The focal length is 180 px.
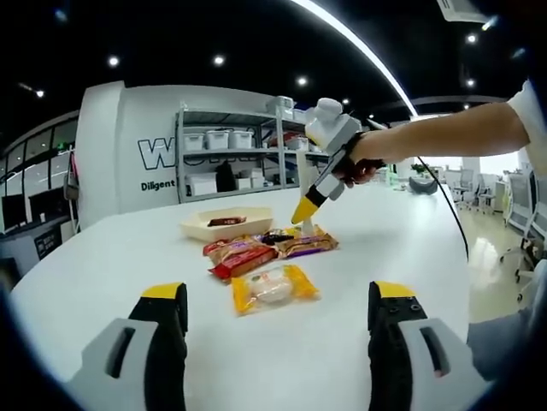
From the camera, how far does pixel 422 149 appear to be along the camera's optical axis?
0.667ft

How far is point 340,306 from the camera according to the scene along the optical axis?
5.07 inches

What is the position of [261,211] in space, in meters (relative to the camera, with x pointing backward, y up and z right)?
(-0.452, -0.014, -0.038)

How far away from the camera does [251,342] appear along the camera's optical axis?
0.099 m

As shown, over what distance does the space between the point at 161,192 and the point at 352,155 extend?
2.725 metres

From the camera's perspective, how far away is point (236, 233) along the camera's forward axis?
0.303 m

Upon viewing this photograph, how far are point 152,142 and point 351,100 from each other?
4508 millimetres

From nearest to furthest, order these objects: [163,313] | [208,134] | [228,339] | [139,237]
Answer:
[163,313], [228,339], [139,237], [208,134]

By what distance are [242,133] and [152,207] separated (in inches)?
66.57

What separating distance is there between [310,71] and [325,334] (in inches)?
147.99

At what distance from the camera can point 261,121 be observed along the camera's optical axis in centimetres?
272.5

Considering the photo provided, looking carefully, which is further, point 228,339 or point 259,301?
point 259,301

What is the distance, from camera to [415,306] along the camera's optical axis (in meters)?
0.063

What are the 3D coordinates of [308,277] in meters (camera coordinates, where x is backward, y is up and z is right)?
(-0.183, -0.078, 0.035)

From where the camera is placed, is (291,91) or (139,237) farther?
(291,91)

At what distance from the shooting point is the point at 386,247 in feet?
0.755

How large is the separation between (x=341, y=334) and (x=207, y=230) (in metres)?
0.258

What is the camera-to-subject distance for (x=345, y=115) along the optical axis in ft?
0.778

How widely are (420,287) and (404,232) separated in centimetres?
18.0

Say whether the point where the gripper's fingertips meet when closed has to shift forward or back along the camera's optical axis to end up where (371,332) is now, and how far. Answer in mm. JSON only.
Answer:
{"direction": "back", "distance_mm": 54}

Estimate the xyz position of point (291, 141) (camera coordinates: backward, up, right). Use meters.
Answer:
(-3.000, 1.105, 0.241)

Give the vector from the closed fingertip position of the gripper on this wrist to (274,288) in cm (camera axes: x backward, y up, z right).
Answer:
(-2.2, -2.3, 0.1)

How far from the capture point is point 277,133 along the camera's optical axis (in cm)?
256.7

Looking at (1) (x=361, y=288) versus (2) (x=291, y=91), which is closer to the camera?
(1) (x=361, y=288)

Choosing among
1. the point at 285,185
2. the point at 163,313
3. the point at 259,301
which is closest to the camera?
the point at 163,313

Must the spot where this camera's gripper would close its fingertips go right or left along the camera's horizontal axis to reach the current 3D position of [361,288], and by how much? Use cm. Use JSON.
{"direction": "right", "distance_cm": 8.5}

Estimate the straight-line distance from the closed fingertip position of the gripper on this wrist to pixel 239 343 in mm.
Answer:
58
